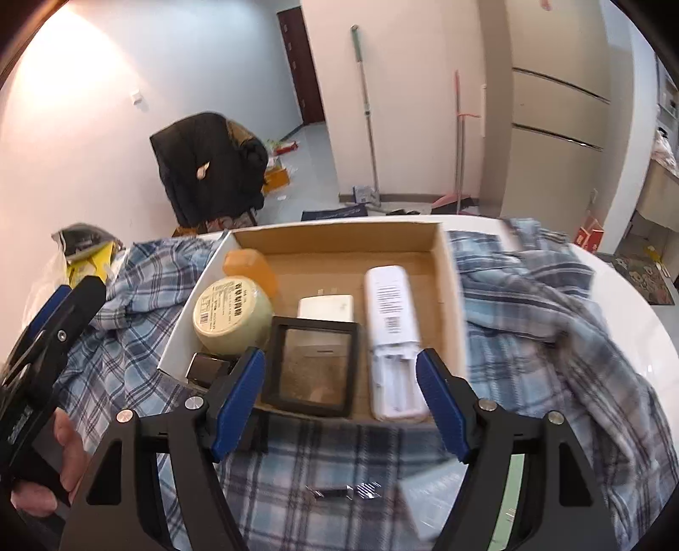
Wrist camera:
Input: From where the camera is, is the point at [495, 233] the more distant one compared to the point at [268, 199]? True or false?
Output: False.
Input: Depth of the point at [362, 118] from the viewer? (in m)
Output: About 1.30 m.
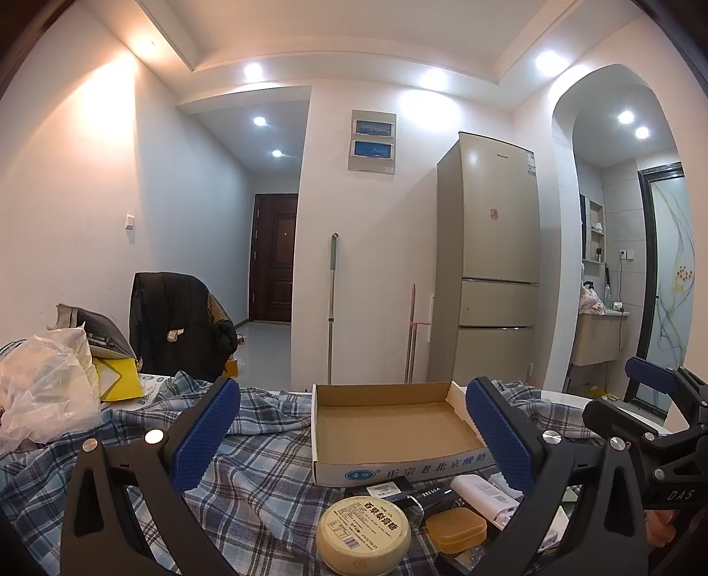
Input: From where the camera is, is the point at [367, 411] the more distant one compared to the point at [199, 161]? True or false?
Output: False.
Input: Depth of the point at [377, 213] from the viewer? (in m)
Output: About 1.73 m.
